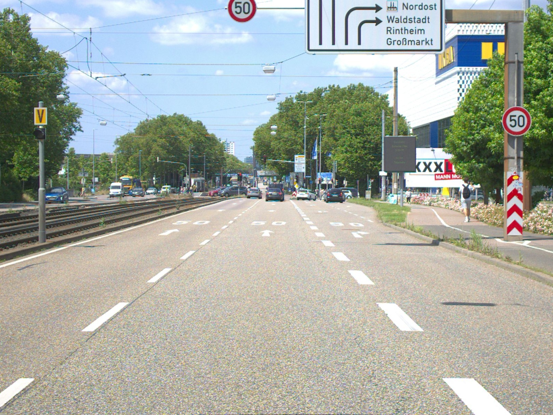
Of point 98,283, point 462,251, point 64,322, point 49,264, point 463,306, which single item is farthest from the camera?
point 462,251

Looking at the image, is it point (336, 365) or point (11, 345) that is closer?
point (336, 365)

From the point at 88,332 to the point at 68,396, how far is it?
3700mm

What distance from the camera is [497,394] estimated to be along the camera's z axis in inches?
353

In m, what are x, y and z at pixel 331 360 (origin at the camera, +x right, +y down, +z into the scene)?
(0.49, 1.37, 10.68)

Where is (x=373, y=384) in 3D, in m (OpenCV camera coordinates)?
(0.77, 1.39, 9.40)

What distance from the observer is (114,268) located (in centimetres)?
2160

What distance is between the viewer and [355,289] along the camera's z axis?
17.7 metres

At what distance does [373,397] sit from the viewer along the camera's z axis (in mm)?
8789

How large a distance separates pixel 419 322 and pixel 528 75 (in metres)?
26.8

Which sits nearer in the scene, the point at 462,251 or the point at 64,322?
the point at 64,322

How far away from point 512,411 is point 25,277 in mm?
12536

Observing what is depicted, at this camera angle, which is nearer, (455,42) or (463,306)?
(463,306)

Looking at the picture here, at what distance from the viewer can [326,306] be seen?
1538cm

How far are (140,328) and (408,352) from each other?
10.3ft

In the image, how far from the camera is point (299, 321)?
1365 cm

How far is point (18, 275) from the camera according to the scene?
19.8 m

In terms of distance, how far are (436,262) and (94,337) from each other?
45.1 ft

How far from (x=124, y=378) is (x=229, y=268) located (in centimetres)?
1249

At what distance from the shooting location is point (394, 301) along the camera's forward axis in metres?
16.2

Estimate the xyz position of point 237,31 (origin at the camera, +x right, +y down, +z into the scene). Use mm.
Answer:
(-978, -4422, 30002)

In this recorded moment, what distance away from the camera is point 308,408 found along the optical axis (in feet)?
27.6

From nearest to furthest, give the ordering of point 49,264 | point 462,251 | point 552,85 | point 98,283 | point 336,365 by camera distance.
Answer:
point 336,365 → point 98,283 → point 49,264 → point 462,251 → point 552,85
